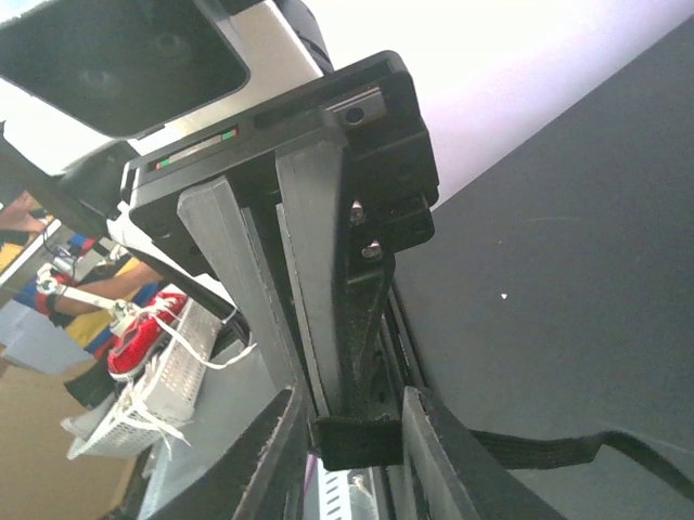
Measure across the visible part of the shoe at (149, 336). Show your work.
Real span: about 7.6 cm
Endpoints: (130, 324), (161, 345)
Span in pixels = sqrt((161 - 130)^2 + (345 - 324)^2) = 37 px
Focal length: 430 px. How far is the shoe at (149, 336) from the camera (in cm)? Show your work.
Distance = focal length * real span / span in pixels = 430 * 7.6 / 37 = 88.3 cm
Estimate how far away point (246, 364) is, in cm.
76.2
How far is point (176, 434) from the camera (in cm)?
73.3
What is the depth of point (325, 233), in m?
0.110
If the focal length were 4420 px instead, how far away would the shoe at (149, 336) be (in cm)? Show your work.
Distance = focal length * real span / span in pixels = 4420 * 7.6 / 37 = 907.9 cm
